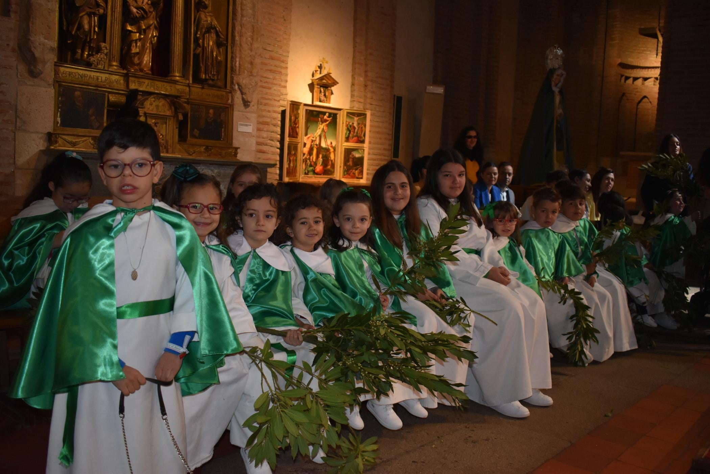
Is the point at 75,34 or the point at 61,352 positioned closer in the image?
the point at 61,352

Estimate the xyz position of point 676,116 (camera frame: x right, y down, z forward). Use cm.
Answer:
(604, -226, 1164)

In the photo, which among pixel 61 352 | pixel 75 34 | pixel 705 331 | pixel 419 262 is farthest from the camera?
pixel 75 34

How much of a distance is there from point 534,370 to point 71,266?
334 centimetres

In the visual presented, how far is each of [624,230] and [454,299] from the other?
2.81m

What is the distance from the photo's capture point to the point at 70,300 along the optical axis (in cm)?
226

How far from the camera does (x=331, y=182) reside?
16.5 feet

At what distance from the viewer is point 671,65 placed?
11727 millimetres

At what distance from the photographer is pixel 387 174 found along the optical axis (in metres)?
4.36

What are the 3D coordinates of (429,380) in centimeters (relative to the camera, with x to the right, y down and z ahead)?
(33, 64, 277)

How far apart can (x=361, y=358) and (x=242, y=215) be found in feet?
3.44

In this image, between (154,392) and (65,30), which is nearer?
(154,392)

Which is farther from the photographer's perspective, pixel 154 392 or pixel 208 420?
pixel 208 420

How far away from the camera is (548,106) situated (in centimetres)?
1013

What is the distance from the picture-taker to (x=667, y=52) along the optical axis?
11.9 meters

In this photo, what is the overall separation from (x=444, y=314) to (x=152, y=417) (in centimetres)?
218

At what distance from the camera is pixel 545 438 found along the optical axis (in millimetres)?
3842

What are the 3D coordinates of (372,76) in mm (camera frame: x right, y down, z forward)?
(344, -3158, 12211)

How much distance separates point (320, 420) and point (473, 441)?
1.64 metres

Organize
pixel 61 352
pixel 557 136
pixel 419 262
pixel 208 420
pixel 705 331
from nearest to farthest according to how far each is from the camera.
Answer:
pixel 61 352 < pixel 208 420 < pixel 419 262 < pixel 705 331 < pixel 557 136

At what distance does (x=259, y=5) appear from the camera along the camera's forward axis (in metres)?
10.0

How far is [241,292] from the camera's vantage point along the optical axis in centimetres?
319

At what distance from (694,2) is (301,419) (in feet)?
39.7
